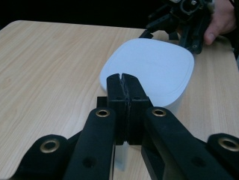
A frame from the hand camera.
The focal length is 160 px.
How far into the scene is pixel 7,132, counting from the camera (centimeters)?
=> Its depth is about 23.6 cm.
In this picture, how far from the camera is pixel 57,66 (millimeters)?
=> The depth is 332 mm.
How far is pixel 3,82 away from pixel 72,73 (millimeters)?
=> Roughly 140 mm in a straight line.
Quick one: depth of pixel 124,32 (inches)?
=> Depth: 16.1 in.
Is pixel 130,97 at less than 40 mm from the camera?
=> Nope.
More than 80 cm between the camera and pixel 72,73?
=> Nope.
